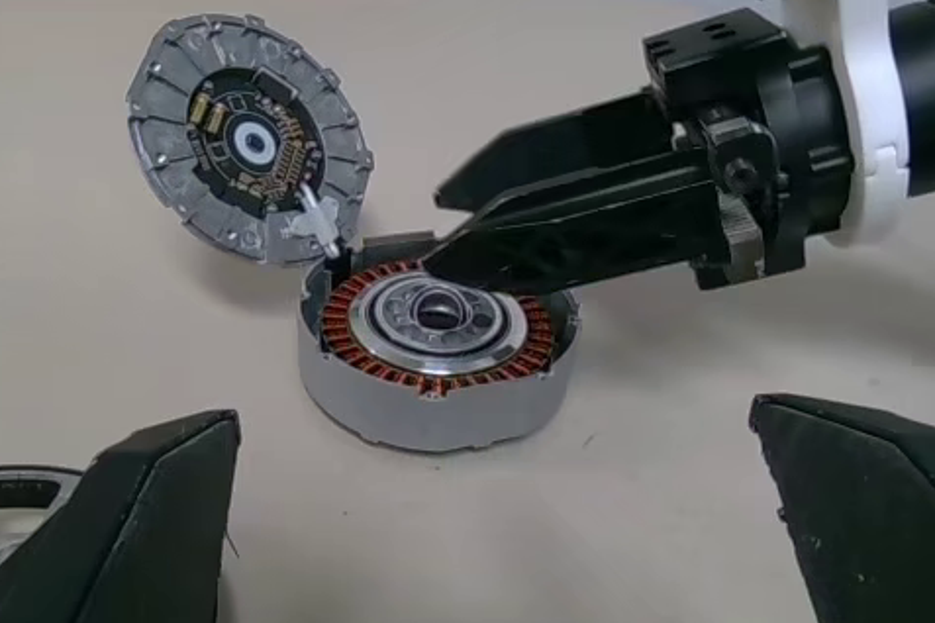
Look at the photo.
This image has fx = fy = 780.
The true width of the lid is 8 cm.
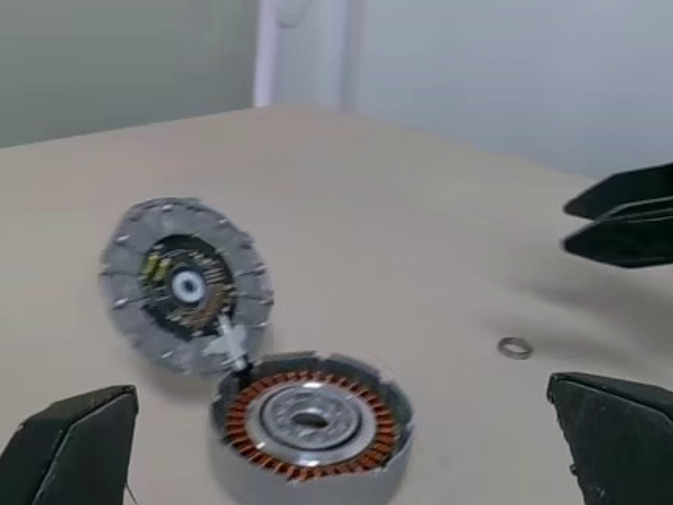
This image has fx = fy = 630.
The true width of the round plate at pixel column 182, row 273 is 8 cm.
